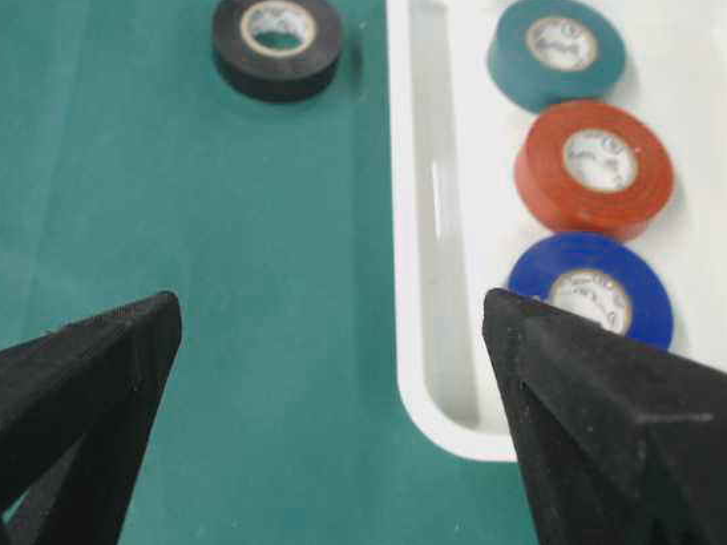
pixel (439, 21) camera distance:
46.7 cm.
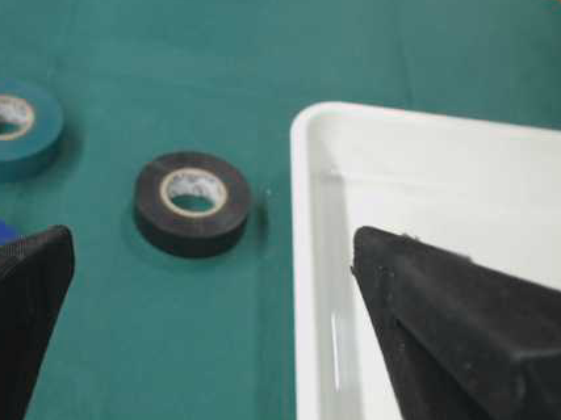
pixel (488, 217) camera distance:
52.6 cm.
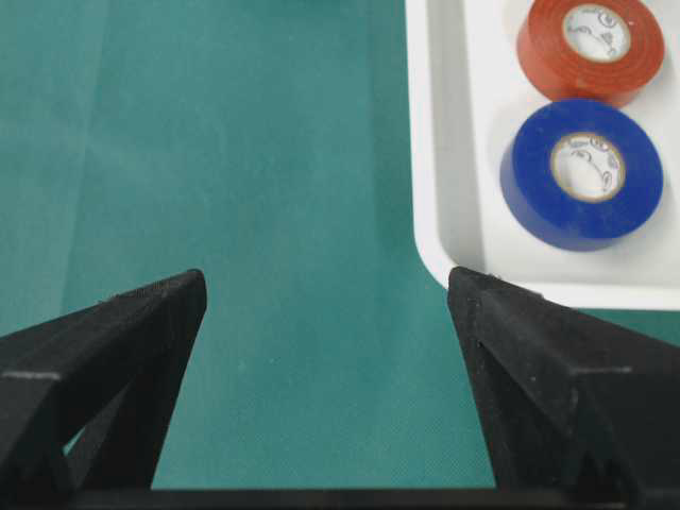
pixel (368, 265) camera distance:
32.4 cm.
